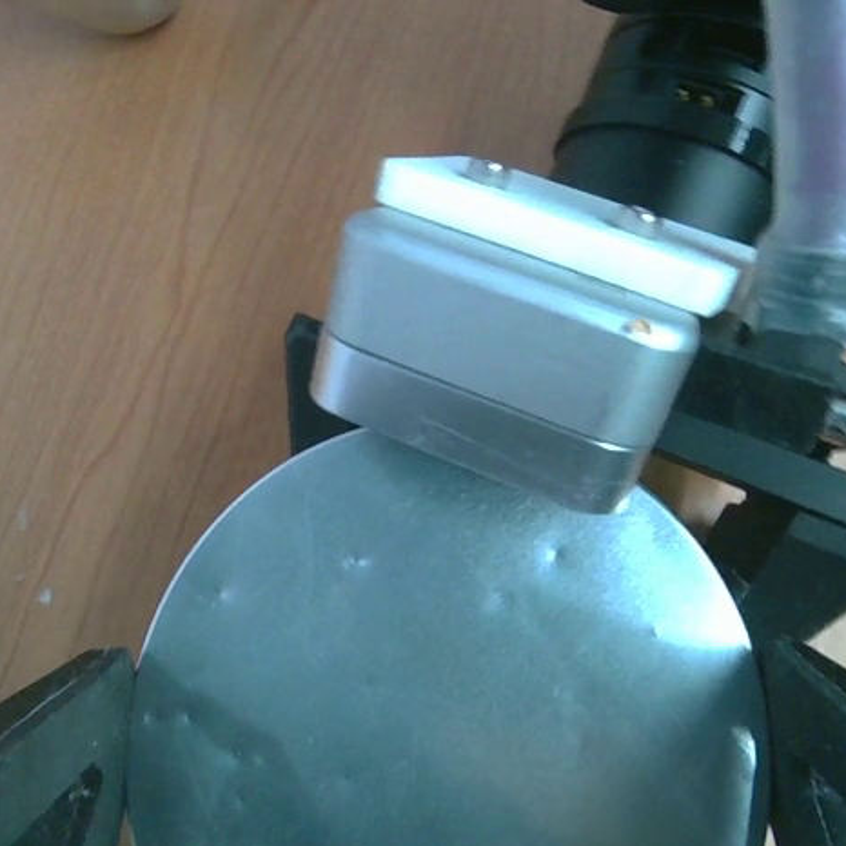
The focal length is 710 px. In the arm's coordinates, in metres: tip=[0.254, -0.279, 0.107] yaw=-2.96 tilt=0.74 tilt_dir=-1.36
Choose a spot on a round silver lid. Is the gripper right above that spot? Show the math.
Round silver lid: pixel (420, 667)
Spot straight below the gripper: (445, 695)
Offset right in the picture ≈ -0.003 m
Offset up in the picture ≈ 0.004 m
Picture right, in the arm's axes = (cos(yaw), sin(yaw)) = (cos(-2.96), sin(-2.96)) = (-0.984, -0.181)
Picture up, in the arm's axes = (-sin(yaw), cos(yaw)) = (0.181, -0.984)
Move = offset right × picture right + offset up × picture up = -0.003 × (-0.984, -0.181) + 0.004 × (0.181, -0.984) = (0.004, -0.003) m
New position = tip + move = (0.254, -0.279) + (0.004, -0.003) = (0.258, -0.282) m
Distance to move = √(0.004² + (-0.003)²) = 0.005 m
Lined up (within 0.02 m)? 0.005 < 0.02, so yes
